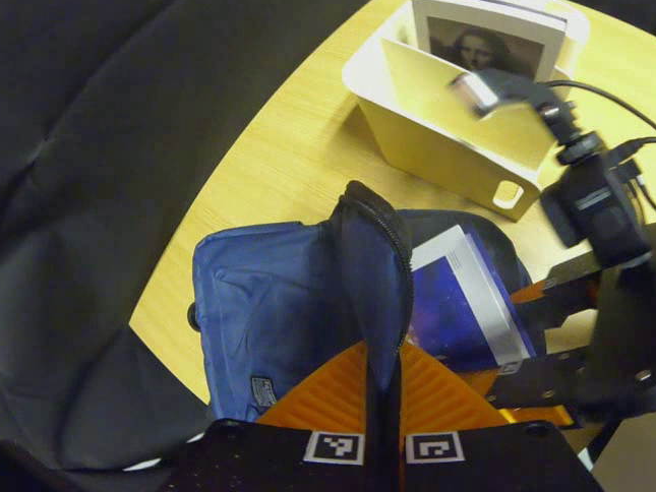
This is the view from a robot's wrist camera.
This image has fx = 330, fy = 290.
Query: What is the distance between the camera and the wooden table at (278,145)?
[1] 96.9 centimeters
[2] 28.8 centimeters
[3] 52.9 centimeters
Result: 3
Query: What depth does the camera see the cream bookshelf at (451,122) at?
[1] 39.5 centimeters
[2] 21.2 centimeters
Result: 1
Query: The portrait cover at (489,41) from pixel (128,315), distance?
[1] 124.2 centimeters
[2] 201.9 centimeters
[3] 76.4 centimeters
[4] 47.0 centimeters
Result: 3
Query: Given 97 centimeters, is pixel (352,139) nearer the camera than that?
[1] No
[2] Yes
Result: 2
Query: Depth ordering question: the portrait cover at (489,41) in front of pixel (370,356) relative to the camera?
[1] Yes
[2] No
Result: 2
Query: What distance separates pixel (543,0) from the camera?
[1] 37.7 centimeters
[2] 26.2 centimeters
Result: 2
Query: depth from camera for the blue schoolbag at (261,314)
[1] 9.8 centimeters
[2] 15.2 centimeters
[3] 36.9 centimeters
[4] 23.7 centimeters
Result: 3
